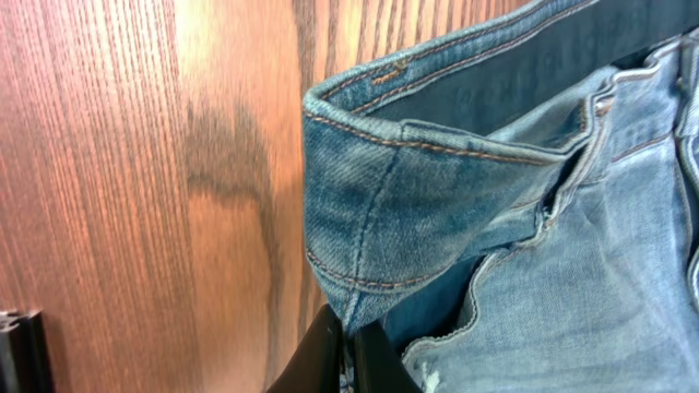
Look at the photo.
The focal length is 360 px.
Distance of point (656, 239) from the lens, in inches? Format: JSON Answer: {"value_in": 7.6}
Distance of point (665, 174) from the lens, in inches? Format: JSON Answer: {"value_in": 7.4}
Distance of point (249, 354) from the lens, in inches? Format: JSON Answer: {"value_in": 7.8}
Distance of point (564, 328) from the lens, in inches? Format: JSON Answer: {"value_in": 7.9}
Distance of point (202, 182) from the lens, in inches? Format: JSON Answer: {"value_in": 7.1}
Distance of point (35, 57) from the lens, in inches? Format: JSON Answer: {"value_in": 6.5}
